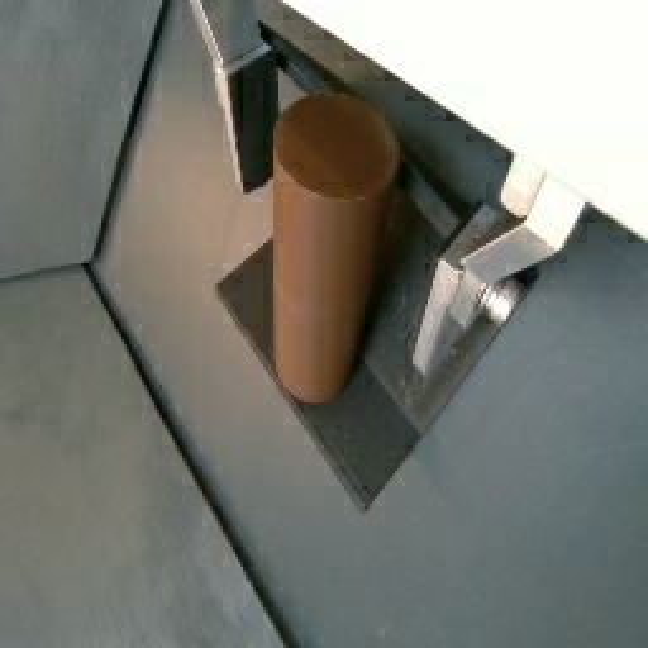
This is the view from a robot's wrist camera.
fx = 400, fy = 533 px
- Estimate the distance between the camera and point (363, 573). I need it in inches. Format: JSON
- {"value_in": 9}
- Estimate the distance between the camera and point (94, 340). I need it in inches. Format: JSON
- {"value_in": 13}
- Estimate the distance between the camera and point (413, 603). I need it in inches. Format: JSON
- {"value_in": 8}
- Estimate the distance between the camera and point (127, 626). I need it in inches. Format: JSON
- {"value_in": 10}
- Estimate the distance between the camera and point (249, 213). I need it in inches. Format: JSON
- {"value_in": 10}
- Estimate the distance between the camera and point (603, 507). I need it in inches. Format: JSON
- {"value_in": 6}
